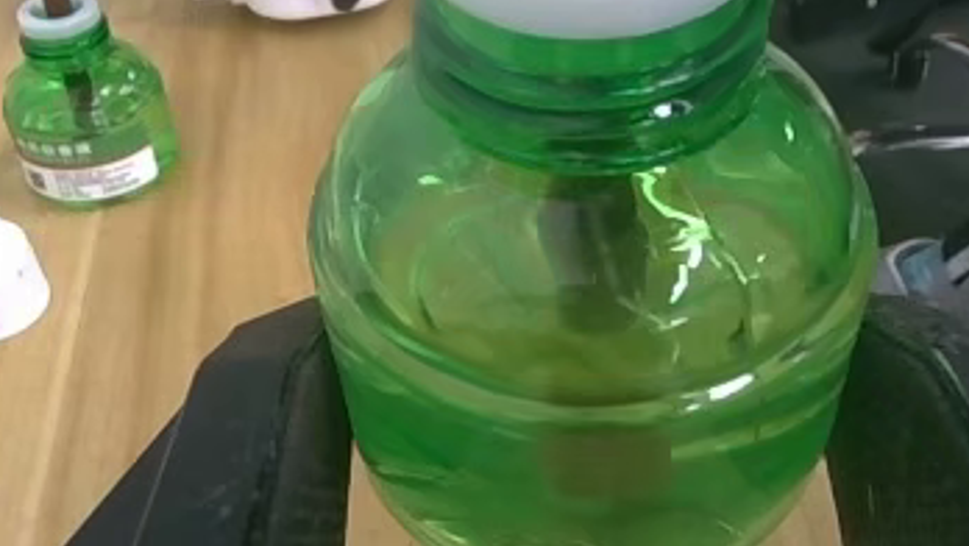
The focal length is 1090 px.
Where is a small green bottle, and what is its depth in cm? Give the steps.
Location: (87, 115)
Edge pixels: (6, 86), (130, 44)
Span in the image = √((130 − 6)² + (86 − 44)²) = 131 px
Physical span ≈ 3.4 cm
Distance = focal length × physical span ÷ span in the image = 1090 × 3.4 ÷ 131 = 28.3 cm
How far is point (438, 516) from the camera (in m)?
0.084
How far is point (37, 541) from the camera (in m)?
0.221
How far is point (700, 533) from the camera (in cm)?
8.3
